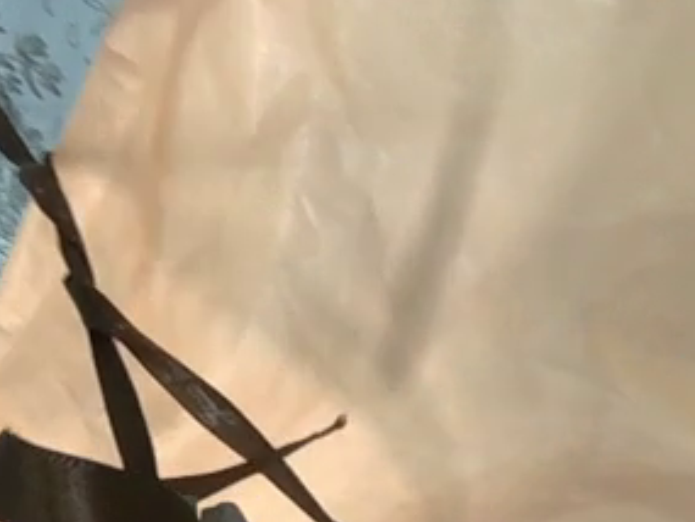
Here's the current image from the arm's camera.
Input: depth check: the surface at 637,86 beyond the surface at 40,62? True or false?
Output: false
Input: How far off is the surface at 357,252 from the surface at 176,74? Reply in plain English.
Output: Approximately 6.5 cm.
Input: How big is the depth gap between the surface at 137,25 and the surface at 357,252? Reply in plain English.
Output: I'd say 3.6 cm.
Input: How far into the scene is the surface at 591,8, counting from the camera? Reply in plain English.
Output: It's roughly 20.0 cm from the lens.
